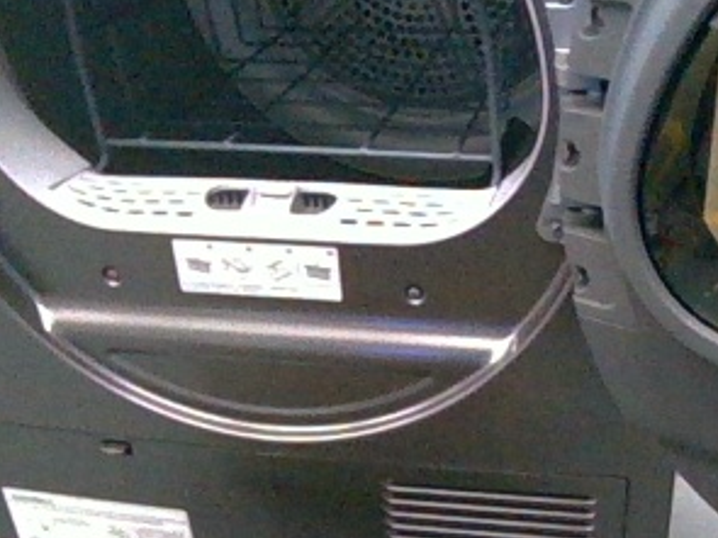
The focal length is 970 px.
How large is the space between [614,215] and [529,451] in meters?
0.25

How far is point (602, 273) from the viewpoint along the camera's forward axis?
0.48 meters

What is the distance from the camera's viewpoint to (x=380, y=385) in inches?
25.89

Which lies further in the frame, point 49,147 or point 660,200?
point 49,147

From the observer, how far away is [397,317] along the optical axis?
64.1 cm

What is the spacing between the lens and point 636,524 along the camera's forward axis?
2.115 ft

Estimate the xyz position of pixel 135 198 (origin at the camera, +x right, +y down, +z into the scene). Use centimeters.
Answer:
(-15.3, -4.7, 70.2)

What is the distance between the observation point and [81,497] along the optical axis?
0.77 meters

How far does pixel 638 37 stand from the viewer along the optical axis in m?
0.42

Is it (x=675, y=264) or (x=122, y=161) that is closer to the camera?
(x=675, y=264)

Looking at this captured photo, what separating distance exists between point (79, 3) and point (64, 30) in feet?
0.08

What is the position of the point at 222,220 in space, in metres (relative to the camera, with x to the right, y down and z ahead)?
(-0.089, -0.031, 0.667)

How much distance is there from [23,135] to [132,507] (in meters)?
0.29

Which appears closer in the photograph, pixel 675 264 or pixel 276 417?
pixel 675 264

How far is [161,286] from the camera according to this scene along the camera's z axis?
2.254ft

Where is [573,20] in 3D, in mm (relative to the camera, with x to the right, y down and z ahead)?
(108, -124, 492)

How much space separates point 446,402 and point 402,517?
0.356 ft

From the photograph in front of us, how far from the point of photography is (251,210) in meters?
0.68

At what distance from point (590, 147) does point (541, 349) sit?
18.0 cm

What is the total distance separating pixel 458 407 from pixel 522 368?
0.180 feet

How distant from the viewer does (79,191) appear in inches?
28.09
